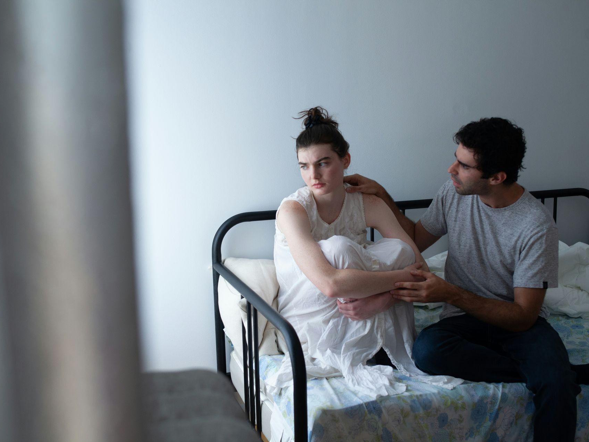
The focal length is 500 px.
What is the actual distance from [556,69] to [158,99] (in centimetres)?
200

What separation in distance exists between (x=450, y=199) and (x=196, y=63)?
1.11 m

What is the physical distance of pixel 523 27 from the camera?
250 cm

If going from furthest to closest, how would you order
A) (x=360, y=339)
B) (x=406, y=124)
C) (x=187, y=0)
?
(x=406, y=124), (x=187, y=0), (x=360, y=339)

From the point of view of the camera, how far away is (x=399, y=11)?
2256mm

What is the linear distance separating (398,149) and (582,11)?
4.15 ft

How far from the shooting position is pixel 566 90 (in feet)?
8.60

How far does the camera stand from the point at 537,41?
8.31ft

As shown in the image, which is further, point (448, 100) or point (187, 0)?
point (448, 100)

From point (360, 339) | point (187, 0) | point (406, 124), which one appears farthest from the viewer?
point (406, 124)

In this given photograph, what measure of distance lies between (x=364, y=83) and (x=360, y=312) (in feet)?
3.73

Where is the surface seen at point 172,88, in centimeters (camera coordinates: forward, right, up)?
(196, -48, 52)

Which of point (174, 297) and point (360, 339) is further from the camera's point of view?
point (174, 297)

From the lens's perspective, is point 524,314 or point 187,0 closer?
point 524,314

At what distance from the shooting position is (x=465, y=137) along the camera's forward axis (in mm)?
1675

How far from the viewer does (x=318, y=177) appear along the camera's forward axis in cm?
169

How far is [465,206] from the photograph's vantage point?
1810 millimetres

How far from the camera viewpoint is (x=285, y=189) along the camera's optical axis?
7.15 ft

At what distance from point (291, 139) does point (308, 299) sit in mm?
807

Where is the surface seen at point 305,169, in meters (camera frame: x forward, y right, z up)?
(1.71, 0.04, 0.17)

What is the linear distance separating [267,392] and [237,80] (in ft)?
4.01

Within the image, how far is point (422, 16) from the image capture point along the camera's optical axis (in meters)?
2.30

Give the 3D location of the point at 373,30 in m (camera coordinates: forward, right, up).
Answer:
(2.23, 0.35, 0.84)
